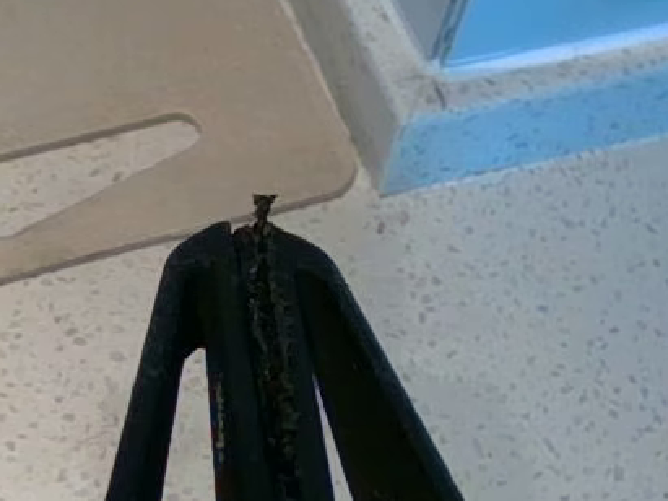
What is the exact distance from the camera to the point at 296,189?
0.39 meters

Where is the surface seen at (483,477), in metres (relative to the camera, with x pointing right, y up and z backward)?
(0.046, -0.073, -0.349)

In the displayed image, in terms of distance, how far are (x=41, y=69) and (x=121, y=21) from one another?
39 millimetres

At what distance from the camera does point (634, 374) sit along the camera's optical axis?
1.256 ft

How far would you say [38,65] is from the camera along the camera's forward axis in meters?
0.40

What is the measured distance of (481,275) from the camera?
393 mm

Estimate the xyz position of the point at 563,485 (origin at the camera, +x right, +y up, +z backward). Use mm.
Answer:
(72, -76, -353)

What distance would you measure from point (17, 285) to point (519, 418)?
0.18m

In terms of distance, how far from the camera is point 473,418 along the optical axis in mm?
361

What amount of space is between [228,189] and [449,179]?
0.08m

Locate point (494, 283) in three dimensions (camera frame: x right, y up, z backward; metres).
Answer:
(0.055, -0.012, -0.392)

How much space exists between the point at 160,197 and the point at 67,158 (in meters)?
0.04

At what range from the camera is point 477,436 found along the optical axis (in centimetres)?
35.7

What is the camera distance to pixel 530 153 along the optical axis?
1.362 ft

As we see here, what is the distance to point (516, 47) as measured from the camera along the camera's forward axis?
0.38 meters

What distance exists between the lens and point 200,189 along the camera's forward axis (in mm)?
383
